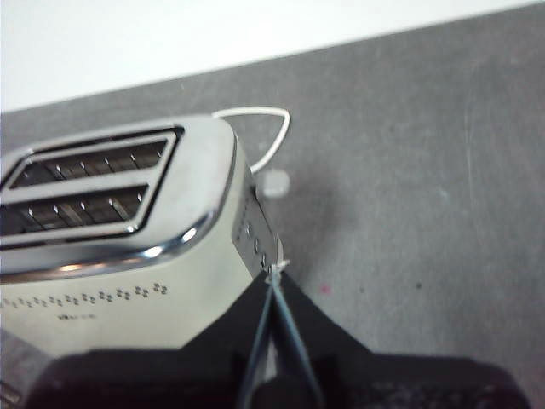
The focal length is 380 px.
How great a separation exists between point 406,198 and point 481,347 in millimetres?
174

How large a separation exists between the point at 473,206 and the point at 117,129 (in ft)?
1.176

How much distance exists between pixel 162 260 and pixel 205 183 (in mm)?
59

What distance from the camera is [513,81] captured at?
0.521m

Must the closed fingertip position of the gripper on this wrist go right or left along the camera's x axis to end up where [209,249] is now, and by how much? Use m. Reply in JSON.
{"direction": "left", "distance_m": 0.045}

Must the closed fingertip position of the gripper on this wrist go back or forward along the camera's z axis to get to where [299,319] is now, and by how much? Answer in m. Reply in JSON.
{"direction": "back", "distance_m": 0.040}

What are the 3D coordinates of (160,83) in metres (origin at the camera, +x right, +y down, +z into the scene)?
(-0.243, -0.246, 0.788)

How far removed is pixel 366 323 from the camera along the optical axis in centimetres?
35.4

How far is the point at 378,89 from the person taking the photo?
0.587 metres

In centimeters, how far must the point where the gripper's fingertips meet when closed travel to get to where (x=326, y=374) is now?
7.0

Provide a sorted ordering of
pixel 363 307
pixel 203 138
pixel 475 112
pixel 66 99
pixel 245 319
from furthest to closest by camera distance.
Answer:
pixel 66 99, pixel 475 112, pixel 363 307, pixel 203 138, pixel 245 319

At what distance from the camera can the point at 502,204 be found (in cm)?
40.0

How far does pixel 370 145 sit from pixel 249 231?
27.5cm

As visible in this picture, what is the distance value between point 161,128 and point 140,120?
42.8cm

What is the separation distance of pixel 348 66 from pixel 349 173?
0.256 m

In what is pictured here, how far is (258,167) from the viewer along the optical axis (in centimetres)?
53.2

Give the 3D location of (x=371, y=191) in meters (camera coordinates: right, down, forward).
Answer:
(0.110, -0.014, 0.457)

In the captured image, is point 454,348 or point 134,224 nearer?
point 134,224

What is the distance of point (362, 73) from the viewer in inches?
24.68

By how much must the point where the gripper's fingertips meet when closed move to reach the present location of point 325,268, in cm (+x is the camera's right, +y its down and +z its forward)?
(4.9, 4.3, 26.8)

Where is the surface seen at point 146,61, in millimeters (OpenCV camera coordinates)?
(-266, -285, 776)

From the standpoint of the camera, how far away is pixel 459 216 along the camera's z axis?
0.403 m

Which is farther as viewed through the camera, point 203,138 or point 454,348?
point 454,348

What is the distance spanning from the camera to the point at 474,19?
648mm

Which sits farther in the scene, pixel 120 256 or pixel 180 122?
pixel 180 122

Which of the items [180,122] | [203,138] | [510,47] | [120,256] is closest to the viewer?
[120,256]

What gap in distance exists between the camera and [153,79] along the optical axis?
0.803 meters
